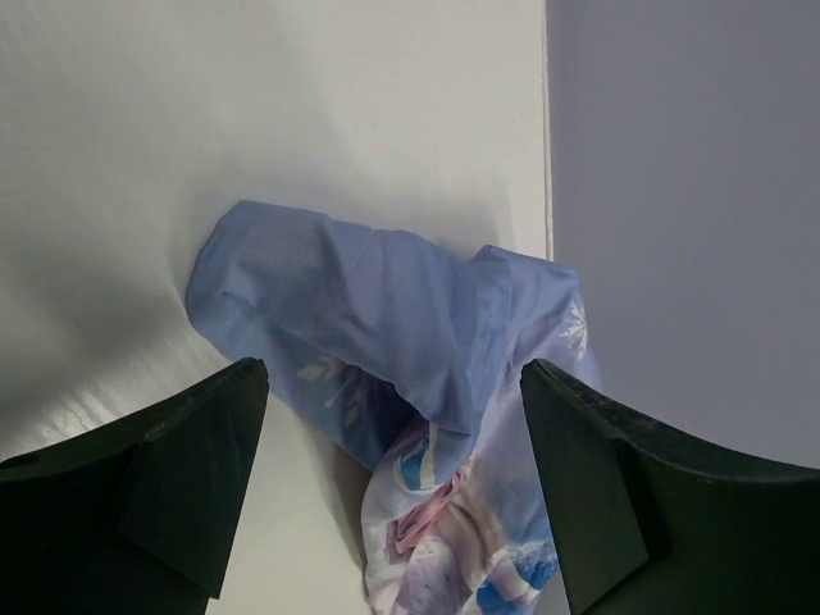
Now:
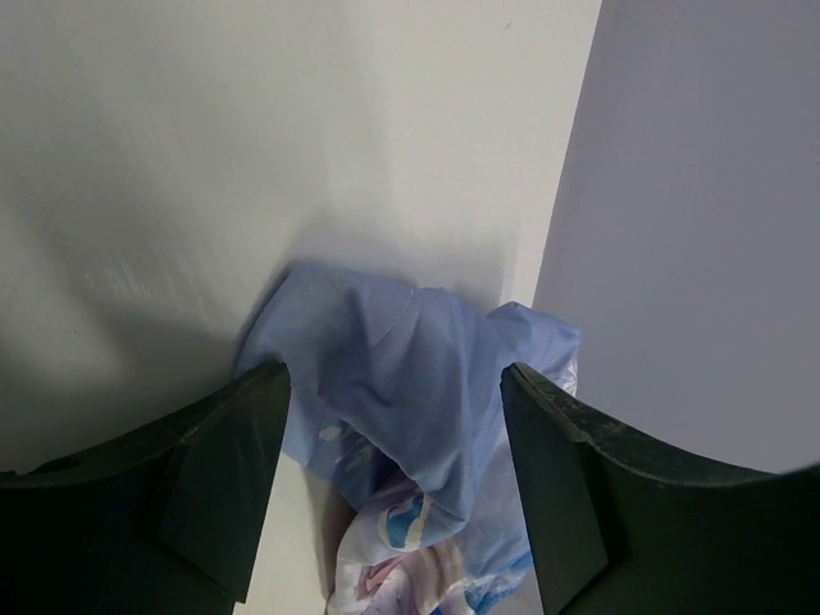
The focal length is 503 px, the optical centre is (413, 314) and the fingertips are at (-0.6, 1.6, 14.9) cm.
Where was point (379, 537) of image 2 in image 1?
[396, 484]
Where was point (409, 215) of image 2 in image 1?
[356, 162]
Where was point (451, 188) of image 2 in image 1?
[399, 137]
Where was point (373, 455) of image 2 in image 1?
[368, 402]
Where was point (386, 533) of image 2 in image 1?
[401, 477]
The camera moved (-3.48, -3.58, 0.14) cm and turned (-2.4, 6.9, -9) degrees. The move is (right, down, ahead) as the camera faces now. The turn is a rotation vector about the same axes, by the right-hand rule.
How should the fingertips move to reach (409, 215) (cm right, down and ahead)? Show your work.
Match in image 1: (356, 162)
Lens distortion: small
With the camera's turn undone = (356, 162) rotated by (2.4, -6.9, 9) degrees = (320, 124)
Disparity in y = 124 − 215 = -91 px
Pixels from centre = 124 − 314 = -190 px
Depth = (focal length × move down − pixels from centre × move ahead) ÷ disparity = (503 × (-3.58) − (-190) × 0.14) ÷ (-91) = (-1800.74 − (-26.6)) ÷ (-91) = -1774.14 ÷ (-91) = 19.5 cm
Right of the camera = (x − centre x) × depth ÷ focal length = (409 − 413) × 19.5 ÷ 503 = -0.2 cm
Down from the camera = (y − centre y) × depth ÷ focal length = (215 − 314) × 19.5 ÷ 503 = -3.8 cm
Offset = (right, down, depth) − fingertips = (-0.2, -3.8, 19.5) − (-0.6, 1.6, 14.9) = (0.4, -5.4, 4.6) cm
Would the fingertips close on that exact spot? no
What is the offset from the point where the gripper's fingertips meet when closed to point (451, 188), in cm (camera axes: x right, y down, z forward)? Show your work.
Match in image 1: (399, 137)
Lens distortion: small
With the camera's turn undone = (399, 137) rotated by (2.4, -6.9, 9) degrees = (368, 107)
Disparity in x = 368 − 451 = -83 px
Pixels from centre = 368 − 413 = -45 px
Depth = (focal length × move right − pixels from centre × move ahead) ÷ disparity = (503 × (-3.48) − (-45) × 0.14) ÷ (-83) = (-1750.44 − (-6.3)) ÷ (-83) = -1744.14 ÷ (-83) = 21.0 cm
Right of the camera = (x − centre x) × depth ÷ focal length = (451 − 413) × 21.0 ÷ 503 = 1.6 cm
Down from the camera = (y − centre y) × depth ÷ focal length = (188 − 314) × 21.0 ÷ 503 = -5.3 cm
Offset = (right, down, depth) − fingertips = (1.6, -5.3, 21.0) − (-0.6, 1.6, 14.9) = (2.2, -6.9, 6.1) cm
Would the fingertips close on that exact spot? no
